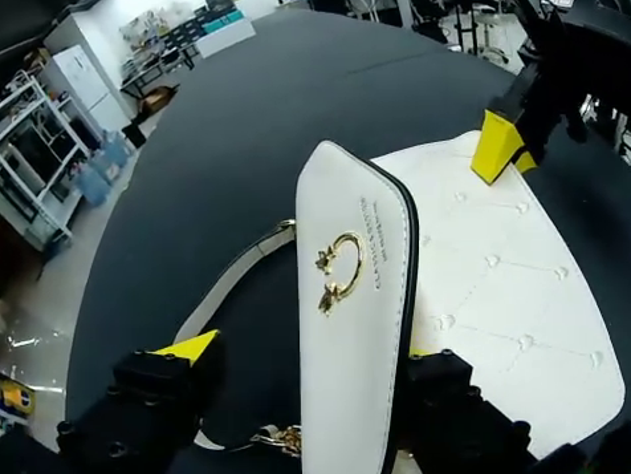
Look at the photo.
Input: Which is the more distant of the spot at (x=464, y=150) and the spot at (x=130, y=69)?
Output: spot at (x=130, y=69)
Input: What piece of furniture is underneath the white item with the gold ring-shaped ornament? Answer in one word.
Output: Table
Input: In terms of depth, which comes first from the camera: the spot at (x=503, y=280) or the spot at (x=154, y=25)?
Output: spot at (x=503, y=280)
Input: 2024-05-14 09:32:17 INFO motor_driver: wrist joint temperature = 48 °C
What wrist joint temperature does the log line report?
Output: 48 °C
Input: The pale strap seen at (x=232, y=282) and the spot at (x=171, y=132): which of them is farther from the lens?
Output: spot at (x=171, y=132)
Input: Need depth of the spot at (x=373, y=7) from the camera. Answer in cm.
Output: 335.9
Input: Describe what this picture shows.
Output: Black grippers with yellow tips are handling a white handbag with gold trim on a dark table, with shelves and a white fridge-like cabinet in the background.
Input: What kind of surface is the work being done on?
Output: It is a large dark table in a room that looks like a lab or workshop.
